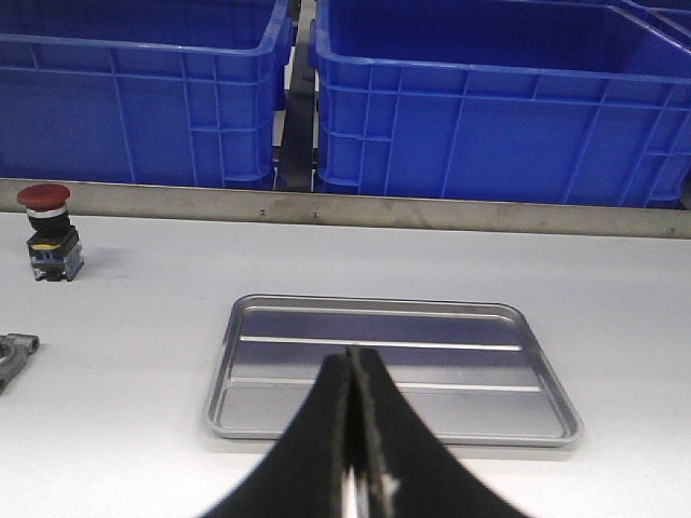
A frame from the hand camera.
in the picture how much farther away the spot at (591, 58) is than the spot at (390, 90)
(Unit: inches) Digits only.
Answer: 10.9
How far back from the lens is the spot at (538, 195) in inches? Digits only.
Answer: 23.3
Under 10 in from the camera, the spot at (268, 189)? Yes or no?
Answer: No.
is the spot at (579, 220) nearer to camera compared to the spot at (405, 441)
Yes or no?
Answer: No.
Determine whether the spot at (357, 141) is located at a distance greater than 30 in from the camera. Yes or no?
Answer: No.
Now find how far the spot at (579, 220) is from the spot at (591, 58). (Unit: inches) Digits only.
Answer: 13.0
How far apart are the spot at (357, 141) and the spot at (538, 195) in real space, point to point in inches? Digits only.
Answer: 8.3
